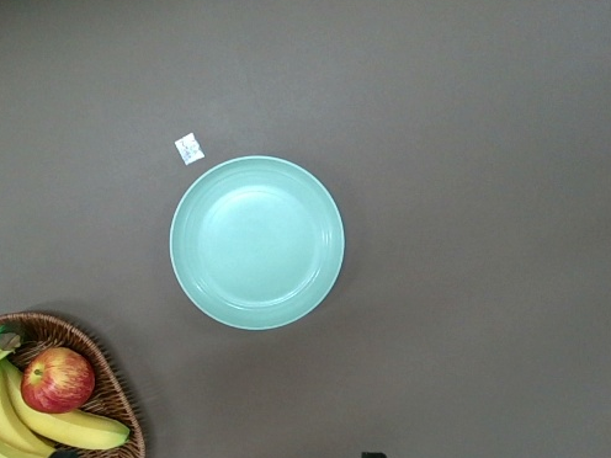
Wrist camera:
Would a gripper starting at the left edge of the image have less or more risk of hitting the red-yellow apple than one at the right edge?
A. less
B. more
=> B.
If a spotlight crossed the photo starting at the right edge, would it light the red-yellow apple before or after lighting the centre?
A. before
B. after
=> B.
